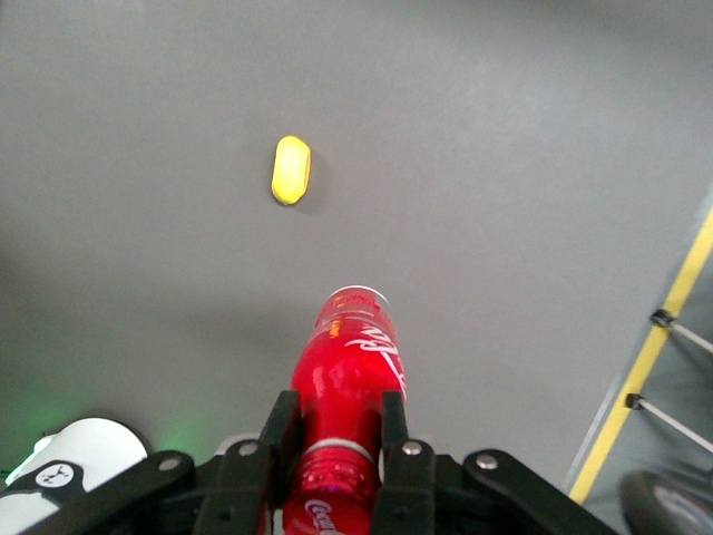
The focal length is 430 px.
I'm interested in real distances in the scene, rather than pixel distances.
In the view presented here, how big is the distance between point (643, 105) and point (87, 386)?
2.815 ft

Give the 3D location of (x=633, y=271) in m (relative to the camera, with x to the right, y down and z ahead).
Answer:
(0.373, 0.005, 0.585)

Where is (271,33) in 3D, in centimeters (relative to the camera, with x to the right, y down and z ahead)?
(-11.4, -29.4, 53.6)

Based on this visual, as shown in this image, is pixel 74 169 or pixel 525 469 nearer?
pixel 525 469

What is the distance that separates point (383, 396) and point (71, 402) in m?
0.671

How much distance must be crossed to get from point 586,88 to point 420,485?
0.596 metres

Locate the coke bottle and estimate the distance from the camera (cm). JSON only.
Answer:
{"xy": [342, 391], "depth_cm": 15.3}

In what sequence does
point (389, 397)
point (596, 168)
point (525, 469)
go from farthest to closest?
point (596, 168) > point (389, 397) > point (525, 469)

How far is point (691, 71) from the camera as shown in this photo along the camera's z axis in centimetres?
53.9

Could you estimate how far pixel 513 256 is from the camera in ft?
1.911

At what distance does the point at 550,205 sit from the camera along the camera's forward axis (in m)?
0.570

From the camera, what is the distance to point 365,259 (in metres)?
0.585

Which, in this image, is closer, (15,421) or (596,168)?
(596,168)

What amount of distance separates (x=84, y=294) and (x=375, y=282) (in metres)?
0.411

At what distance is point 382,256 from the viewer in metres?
0.584

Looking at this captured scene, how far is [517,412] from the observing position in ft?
2.048

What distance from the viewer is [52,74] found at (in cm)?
54.8

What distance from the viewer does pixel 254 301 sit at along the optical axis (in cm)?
59.7
